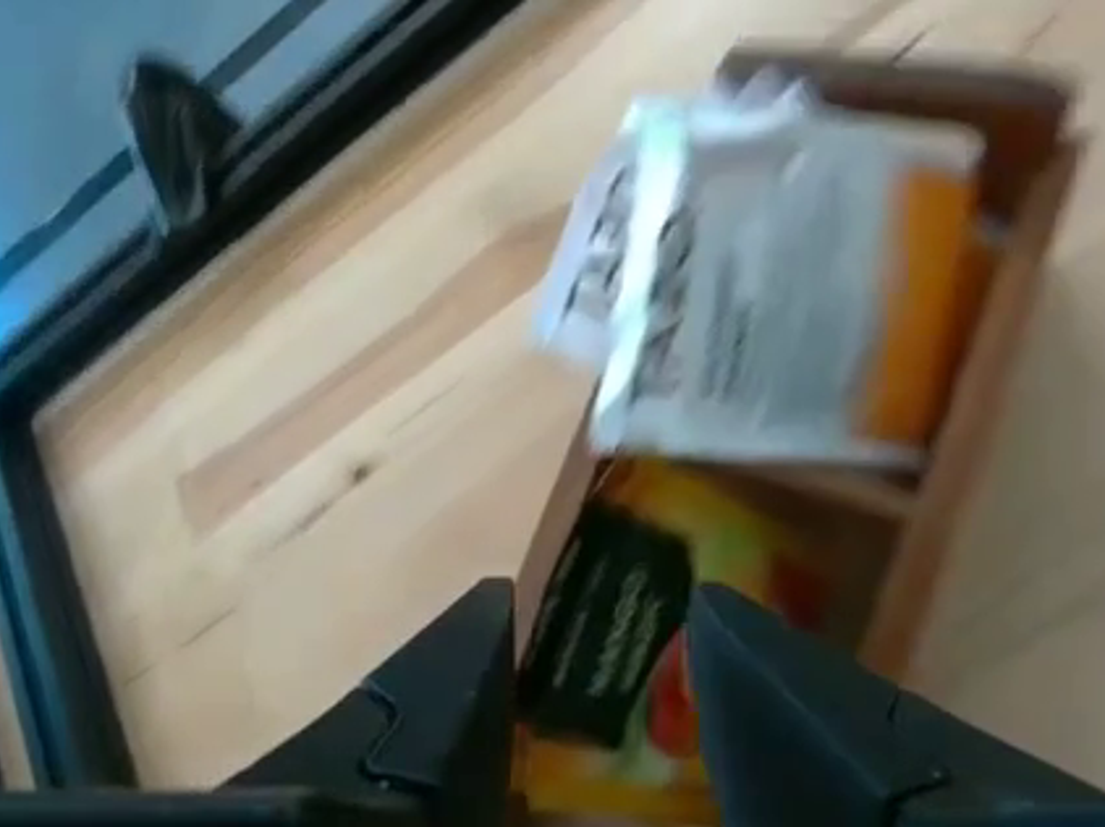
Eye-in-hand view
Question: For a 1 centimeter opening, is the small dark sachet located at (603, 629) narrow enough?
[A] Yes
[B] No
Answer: B

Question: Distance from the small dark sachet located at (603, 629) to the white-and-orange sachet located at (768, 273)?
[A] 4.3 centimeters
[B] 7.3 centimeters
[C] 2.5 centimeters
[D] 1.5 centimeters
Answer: B

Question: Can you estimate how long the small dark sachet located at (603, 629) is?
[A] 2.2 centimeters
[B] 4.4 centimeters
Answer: B

